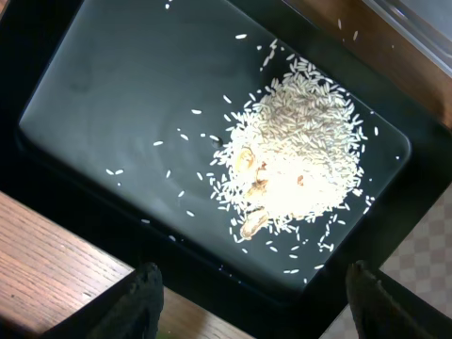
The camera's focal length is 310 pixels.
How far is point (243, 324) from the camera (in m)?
0.212
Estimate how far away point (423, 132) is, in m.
0.204
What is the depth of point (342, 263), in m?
0.235
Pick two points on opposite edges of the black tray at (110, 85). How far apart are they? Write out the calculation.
Real size: about 27.6 cm
Edges: (3, 15), (398, 244)
Apparent size = sqrt((398 - 3)^2 + (244 - 15)^2) = 457 px
